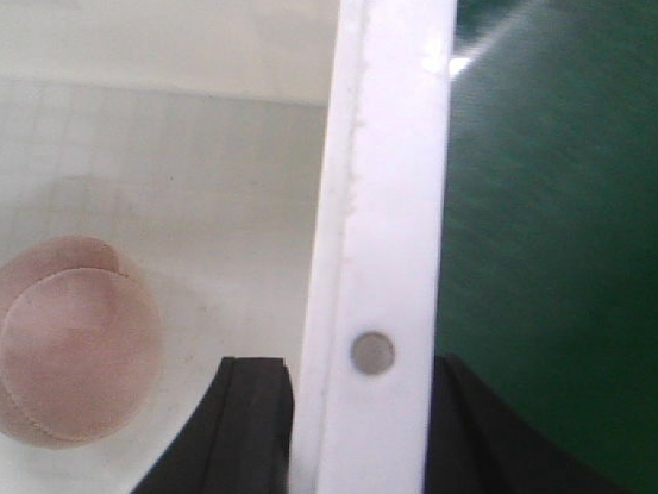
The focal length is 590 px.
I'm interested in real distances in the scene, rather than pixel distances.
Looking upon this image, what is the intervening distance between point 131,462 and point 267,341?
3.29 inches

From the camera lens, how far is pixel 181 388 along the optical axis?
290 millimetres

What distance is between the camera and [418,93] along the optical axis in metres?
0.090

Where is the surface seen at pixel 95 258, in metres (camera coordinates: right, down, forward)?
(-0.113, 0.006, 0.292)

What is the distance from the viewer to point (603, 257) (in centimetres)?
35.3

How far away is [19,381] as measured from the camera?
26.6 centimetres

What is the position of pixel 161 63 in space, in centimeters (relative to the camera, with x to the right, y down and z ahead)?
(-8.3, -9.1, 29.7)

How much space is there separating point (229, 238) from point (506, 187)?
17.6cm

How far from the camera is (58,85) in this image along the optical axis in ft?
1.102

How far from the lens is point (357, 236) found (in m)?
0.085

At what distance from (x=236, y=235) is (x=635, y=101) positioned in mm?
244

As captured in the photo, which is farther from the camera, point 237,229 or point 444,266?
point 444,266

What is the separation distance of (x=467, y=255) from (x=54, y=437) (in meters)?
0.239

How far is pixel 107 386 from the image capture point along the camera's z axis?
0.273 m

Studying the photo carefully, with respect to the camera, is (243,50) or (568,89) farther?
(568,89)

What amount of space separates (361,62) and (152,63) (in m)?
0.235

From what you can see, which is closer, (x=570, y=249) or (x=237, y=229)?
(x=237, y=229)

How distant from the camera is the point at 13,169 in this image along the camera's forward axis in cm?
32.9

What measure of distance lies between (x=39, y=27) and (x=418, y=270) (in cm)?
26.3

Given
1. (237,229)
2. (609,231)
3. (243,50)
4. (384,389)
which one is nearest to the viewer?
(384,389)

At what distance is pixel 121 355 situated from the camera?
281 millimetres

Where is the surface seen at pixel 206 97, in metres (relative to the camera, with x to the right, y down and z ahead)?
(-0.068, -0.083, 0.329)

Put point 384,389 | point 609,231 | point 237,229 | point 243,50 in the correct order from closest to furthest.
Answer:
point 384,389 < point 243,50 < point 237,229 < point 609,231
